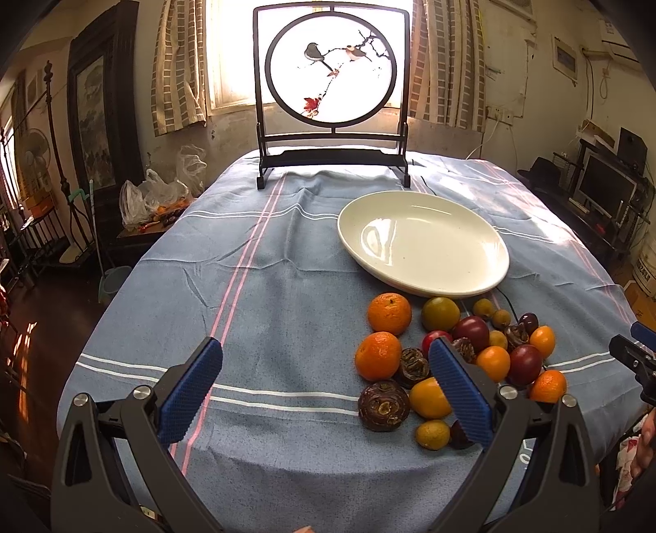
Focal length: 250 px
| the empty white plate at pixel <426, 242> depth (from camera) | 14.1 in |
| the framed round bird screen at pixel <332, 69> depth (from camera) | 17.2 in |
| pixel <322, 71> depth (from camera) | 17.2 in |
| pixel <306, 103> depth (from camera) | 19.1 in |
